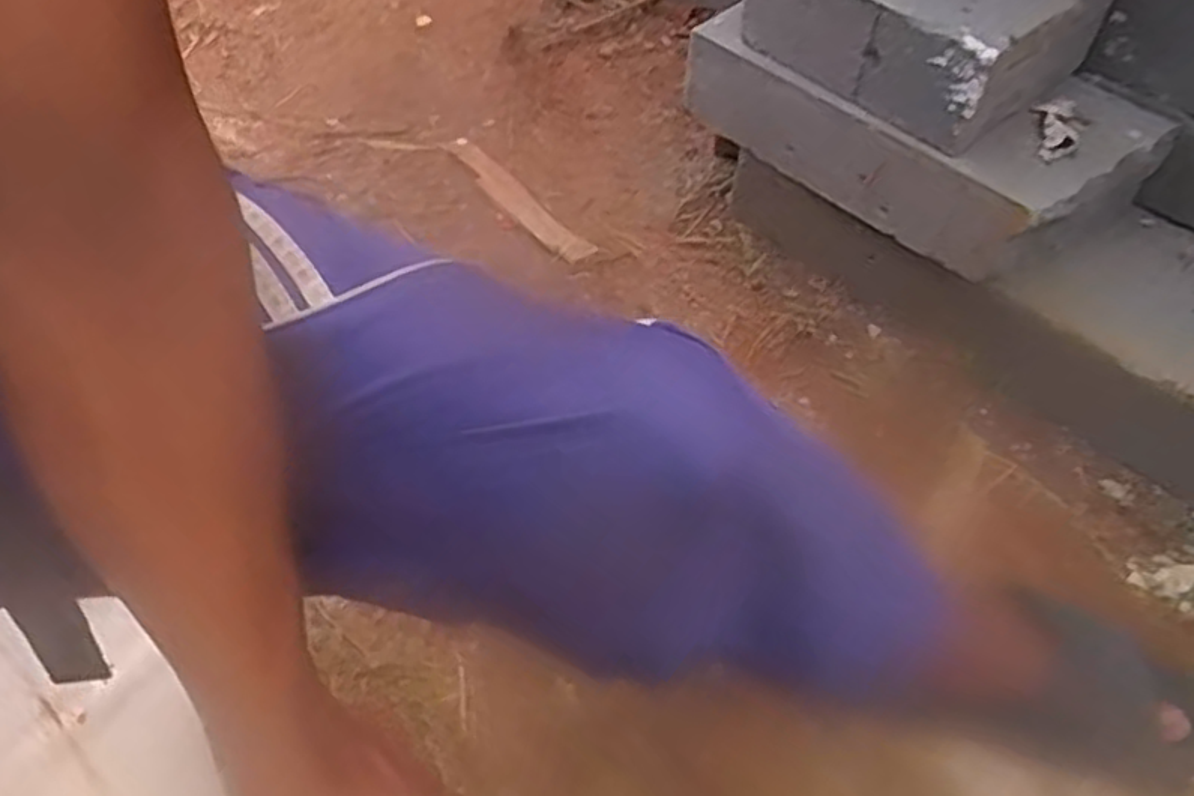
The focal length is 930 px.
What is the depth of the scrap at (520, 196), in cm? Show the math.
Edges: (448, 144), (587, 260)
True size ≈ 21.4 cm
Size in pixels = √((587 - 448)² + (260 - 144)²) = 181 px
Distance = focal length · true size / size in pixels = 930 · 21.4 / 181 = 110.0 cm
